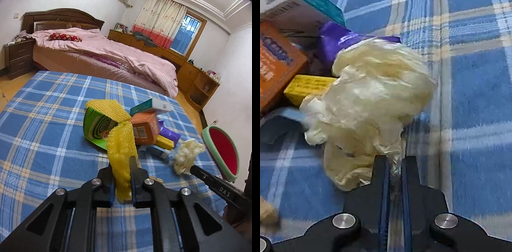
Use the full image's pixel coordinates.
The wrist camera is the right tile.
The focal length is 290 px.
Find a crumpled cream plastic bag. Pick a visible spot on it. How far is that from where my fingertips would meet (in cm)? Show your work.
Where the fingertips would meet: pixel (400, 168), depth ~ 12.9 cm
Crumpled cream plastic bag: pixel (372, 92), depth ~ 12.6 cm
Ahead = object depth - fingertip depth = 12.6 - 12.9 = -0.3 cm
Right of the fingertips ~ -1.2 cm
Down from the fingertips ~ -3.5 cm
Total distance = sqrt(ahead**2 + right**2 + down**2) = sqrt((-0.3)**2 + (-1.2)**2 + (-3.5)**2) = 3.7 cm
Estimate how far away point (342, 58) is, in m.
0.135
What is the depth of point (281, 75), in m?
0.179
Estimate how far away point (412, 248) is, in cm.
7.0
